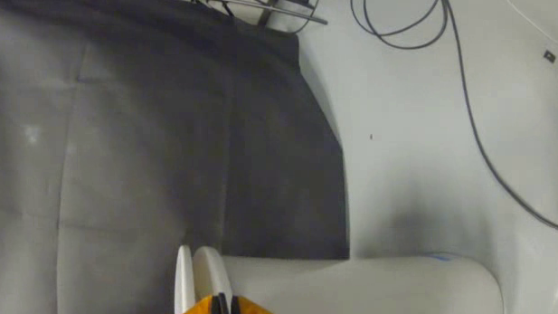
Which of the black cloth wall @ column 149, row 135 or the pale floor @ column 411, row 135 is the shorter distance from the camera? the pale floor
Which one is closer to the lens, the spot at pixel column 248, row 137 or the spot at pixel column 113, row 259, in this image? the spot at pixel column 113, row 259
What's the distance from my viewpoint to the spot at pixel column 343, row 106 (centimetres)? 57.9 cm
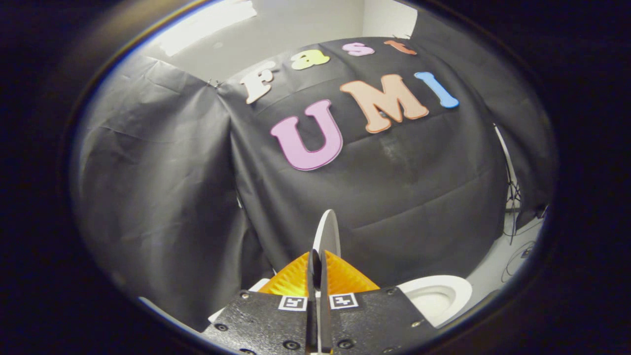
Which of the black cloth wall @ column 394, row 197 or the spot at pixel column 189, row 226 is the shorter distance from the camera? the spot at pixel column 189, row 226
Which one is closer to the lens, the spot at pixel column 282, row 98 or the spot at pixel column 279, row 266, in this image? the spot at pixel column 279, row 266
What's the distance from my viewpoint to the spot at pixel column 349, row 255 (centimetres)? 53.2 cm
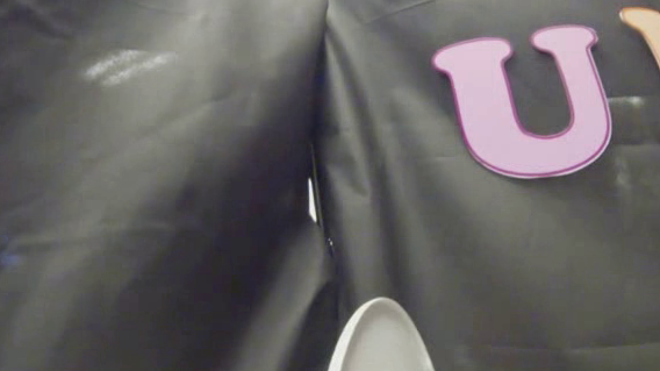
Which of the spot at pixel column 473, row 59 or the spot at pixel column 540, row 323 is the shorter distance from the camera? the spot at pixel column 540, row 323
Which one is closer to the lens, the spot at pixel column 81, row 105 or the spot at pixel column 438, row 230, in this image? the spot at pixel column 81, row 105
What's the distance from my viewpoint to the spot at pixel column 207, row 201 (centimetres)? 41.3 cm
